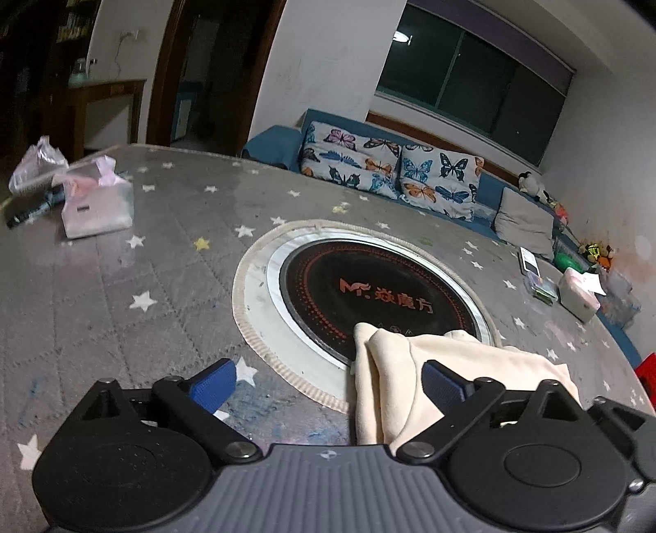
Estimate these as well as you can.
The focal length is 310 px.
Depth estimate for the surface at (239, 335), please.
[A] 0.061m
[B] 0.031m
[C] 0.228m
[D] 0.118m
C
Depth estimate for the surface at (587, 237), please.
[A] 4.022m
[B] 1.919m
B
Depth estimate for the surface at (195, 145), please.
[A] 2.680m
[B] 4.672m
A
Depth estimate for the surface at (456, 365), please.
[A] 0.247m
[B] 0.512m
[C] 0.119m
A
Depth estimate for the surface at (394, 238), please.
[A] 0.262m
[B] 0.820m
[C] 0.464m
C
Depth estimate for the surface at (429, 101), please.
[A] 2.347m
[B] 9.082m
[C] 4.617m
A
